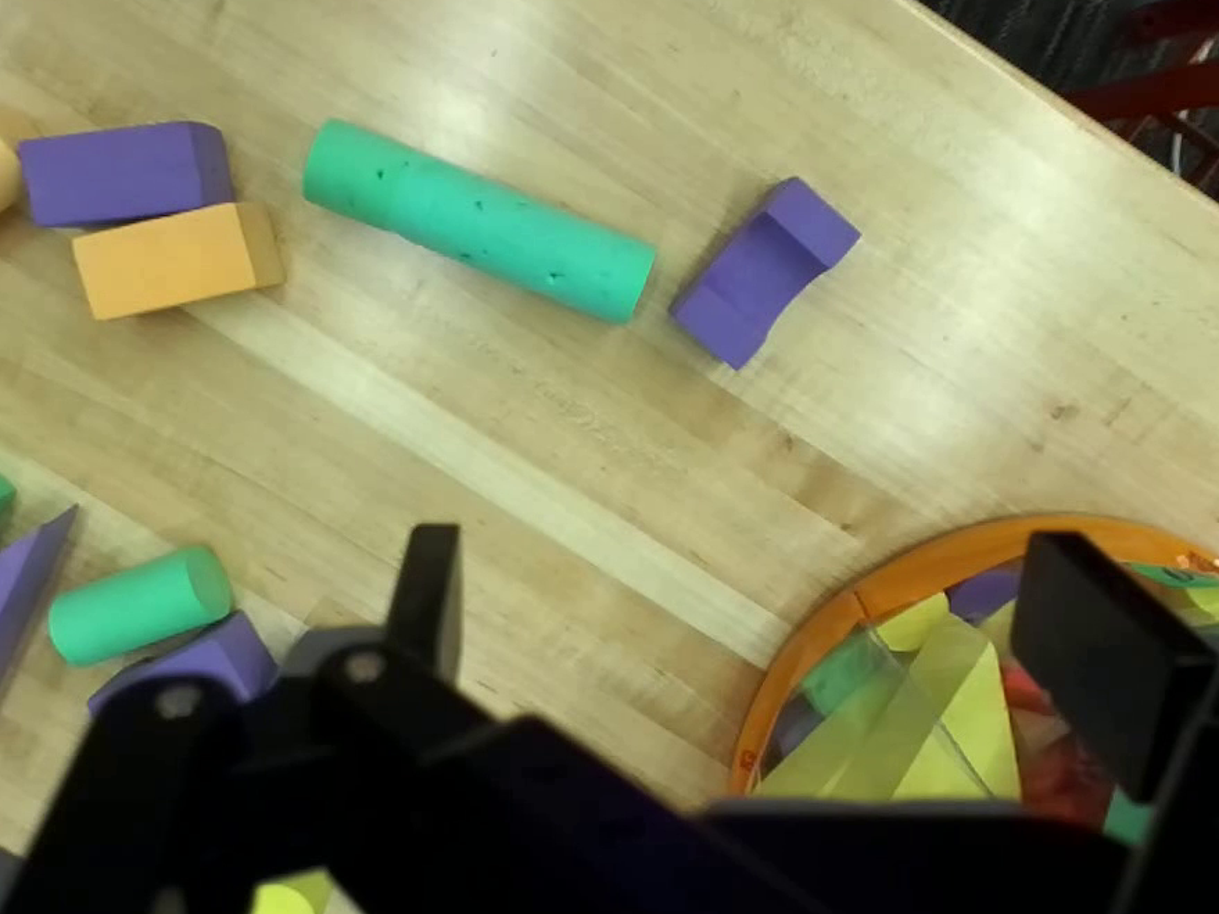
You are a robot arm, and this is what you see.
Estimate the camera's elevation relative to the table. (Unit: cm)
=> About 48.0 centimetres.
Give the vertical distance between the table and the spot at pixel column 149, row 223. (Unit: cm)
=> About 3.2 centimetres.
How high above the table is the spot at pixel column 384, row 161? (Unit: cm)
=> About 2.6 centimetres.
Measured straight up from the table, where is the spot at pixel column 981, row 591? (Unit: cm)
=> About 5.4 centimetres.
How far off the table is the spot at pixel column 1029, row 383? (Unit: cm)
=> About 0.0 centimetres.
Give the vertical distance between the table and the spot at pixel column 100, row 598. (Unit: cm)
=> About 3.3 centimetres.
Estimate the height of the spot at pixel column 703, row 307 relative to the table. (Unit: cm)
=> About 2.6 centimetres.
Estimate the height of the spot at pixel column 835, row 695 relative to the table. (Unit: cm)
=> About 3.1 centimetres.
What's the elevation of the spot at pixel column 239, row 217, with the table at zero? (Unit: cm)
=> About 3.1 centimetres.
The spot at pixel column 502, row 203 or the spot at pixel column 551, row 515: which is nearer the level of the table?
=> The spot at pixel column 551, row 515.
